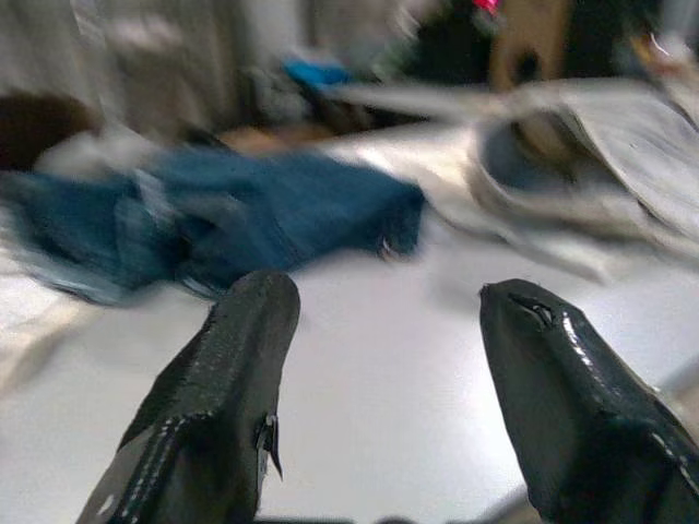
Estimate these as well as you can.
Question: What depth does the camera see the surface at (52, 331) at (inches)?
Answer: approximately 13.6 in

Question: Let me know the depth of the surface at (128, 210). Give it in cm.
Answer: approximately 37.2 cm

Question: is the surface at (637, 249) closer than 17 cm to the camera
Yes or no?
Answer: no

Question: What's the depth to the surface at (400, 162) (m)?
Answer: approximately 0.644 m

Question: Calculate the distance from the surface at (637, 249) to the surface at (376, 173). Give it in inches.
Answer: approximately 10.4 in

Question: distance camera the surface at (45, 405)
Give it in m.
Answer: approximately 0.279 m

